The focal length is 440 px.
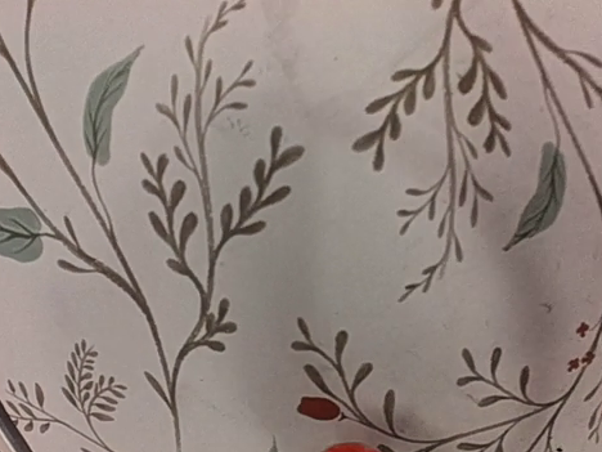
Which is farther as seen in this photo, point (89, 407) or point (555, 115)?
point (89, 407)

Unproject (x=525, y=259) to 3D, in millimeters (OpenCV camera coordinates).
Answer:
(53, 7, 94)

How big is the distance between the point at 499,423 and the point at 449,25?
0.102 m

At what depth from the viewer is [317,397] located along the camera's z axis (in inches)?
4.08

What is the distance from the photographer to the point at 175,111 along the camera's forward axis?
94 mm

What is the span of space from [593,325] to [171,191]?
0.111 m

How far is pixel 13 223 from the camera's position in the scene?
4.00 inches

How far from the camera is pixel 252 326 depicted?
101mm

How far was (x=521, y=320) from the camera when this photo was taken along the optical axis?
9.6 cm

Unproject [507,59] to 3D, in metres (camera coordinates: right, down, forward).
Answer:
(0.045, -0.038, 0.086)

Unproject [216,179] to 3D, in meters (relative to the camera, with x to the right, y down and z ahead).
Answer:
(-0.019, -0.010, 0.096)

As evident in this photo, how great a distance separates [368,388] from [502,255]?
0.150 feet

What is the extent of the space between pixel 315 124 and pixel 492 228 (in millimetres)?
46

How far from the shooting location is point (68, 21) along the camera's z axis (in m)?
0.091

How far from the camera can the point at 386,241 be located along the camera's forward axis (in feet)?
0.314

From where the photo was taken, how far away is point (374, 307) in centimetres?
9.8

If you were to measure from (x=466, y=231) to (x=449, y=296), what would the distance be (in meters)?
0.016

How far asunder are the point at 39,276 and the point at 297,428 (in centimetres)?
8.0

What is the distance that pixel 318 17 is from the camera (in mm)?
88
